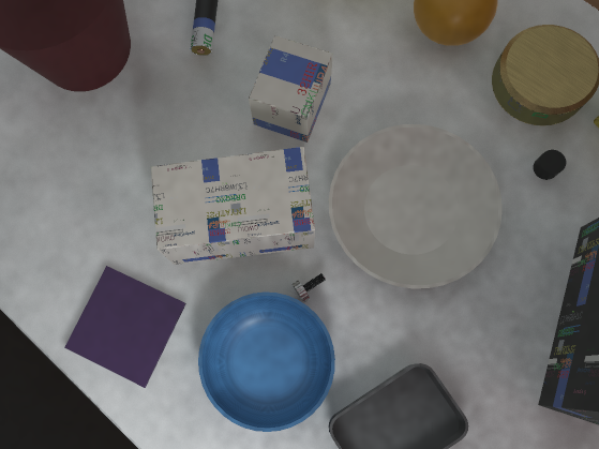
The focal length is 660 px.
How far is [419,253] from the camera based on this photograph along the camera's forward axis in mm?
584

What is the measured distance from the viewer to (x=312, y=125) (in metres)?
0.603

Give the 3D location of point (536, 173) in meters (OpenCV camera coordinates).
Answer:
(0.209, -0.046, 0.600)

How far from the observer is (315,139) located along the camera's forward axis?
2.011 ft

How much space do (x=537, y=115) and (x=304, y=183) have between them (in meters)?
0.221

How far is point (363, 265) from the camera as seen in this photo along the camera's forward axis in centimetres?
56.4

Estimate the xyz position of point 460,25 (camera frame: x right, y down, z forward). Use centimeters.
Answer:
(13.8, -17.2, 58.1)

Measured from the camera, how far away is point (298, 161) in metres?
0.531

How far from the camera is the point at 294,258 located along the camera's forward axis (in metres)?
0.588

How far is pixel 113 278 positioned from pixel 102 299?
0.069ft

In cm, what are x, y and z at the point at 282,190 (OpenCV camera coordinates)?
(-1.4, -2.7, 52.6)

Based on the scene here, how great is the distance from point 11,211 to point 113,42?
0.186 metres

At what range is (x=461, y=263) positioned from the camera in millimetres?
568

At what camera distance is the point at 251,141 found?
2.012 feet

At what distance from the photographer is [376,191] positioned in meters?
0.597
